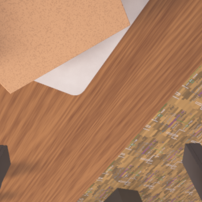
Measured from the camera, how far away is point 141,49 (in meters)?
0.35

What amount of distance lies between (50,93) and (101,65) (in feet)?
0.28

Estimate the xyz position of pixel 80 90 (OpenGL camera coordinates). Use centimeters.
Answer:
(-3.1, 1.6, -37.0)

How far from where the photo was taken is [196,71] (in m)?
1.73

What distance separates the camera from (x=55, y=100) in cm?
36.8

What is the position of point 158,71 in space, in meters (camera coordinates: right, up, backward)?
(0.090, 0.047, -0.389)

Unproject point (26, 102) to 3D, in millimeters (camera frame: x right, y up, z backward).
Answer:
(-109, -2, -356)

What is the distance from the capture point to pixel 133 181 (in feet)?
8.04

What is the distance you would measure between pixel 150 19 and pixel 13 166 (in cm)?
33.6

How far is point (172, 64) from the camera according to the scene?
388mm

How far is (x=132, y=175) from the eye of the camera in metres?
2.37

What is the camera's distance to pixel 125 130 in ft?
1.50

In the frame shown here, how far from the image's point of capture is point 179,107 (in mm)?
1926

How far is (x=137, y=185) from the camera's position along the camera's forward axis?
251.7 centimetres
